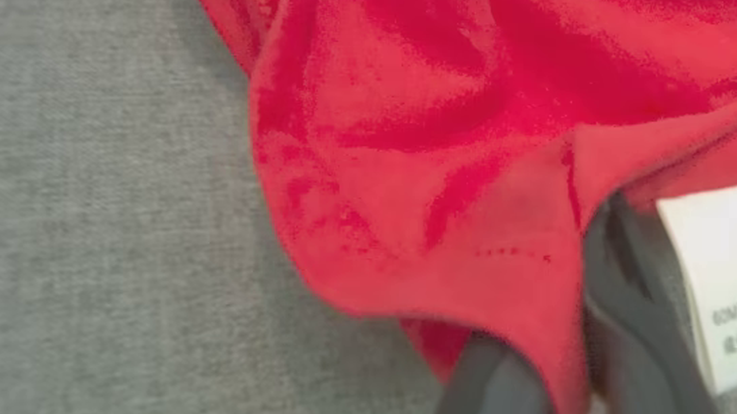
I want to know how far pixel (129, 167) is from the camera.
14.0 centimeters
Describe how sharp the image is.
Somewhat blurry and grainy
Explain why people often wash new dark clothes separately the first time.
Loose dye can bleed out in the wash and stain lighter clothes.
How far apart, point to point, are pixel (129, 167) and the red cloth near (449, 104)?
6.2 centimeters
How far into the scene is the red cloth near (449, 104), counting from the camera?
14.2 centimeters
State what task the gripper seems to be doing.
The gripper seems to be grasping or handling a piece of red fabric on a grey surface.
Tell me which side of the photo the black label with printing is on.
The label is white, on the right side.
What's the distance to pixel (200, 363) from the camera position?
12.2 centimeters
